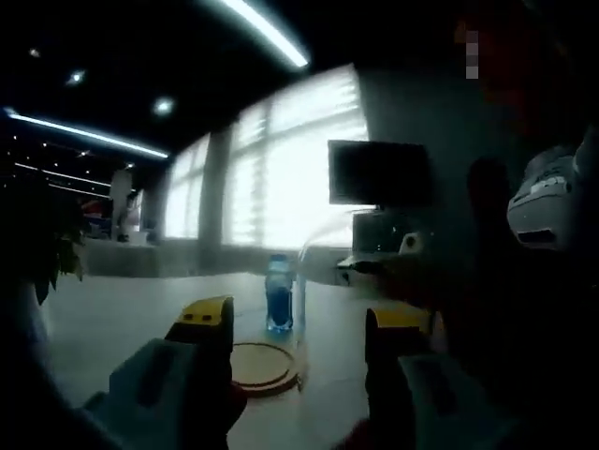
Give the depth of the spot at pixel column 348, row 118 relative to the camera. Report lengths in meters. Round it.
1.59 m.
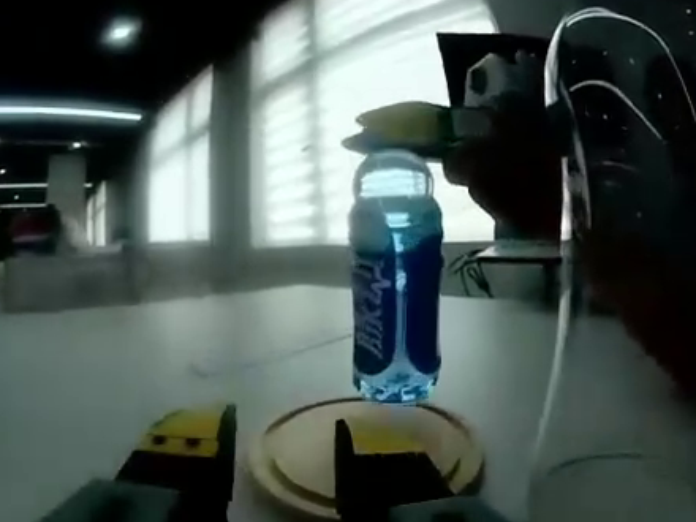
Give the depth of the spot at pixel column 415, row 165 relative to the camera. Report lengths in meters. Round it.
0.22 m.
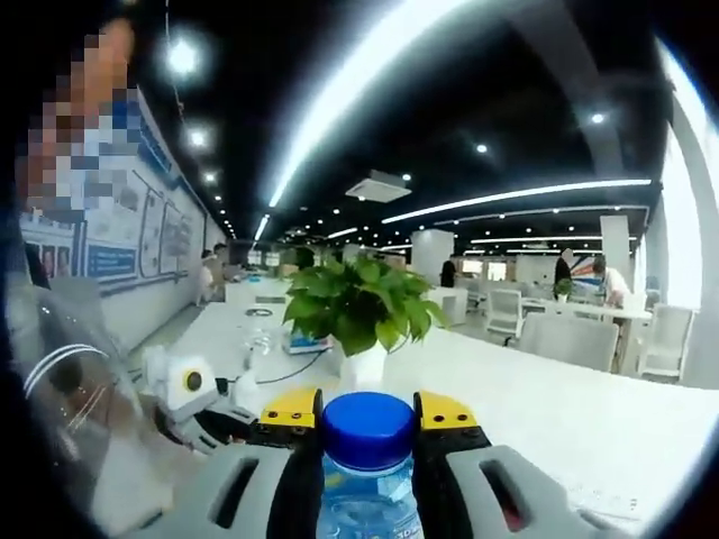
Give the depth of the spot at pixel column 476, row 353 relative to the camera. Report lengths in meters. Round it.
0.82 m.
